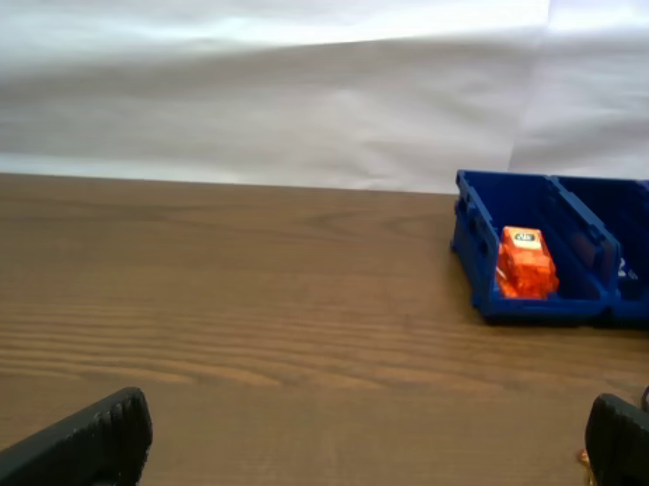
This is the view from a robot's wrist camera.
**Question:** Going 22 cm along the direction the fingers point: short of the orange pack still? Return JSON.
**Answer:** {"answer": true}

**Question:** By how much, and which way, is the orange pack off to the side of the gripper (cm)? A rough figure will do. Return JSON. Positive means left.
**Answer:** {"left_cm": -13}

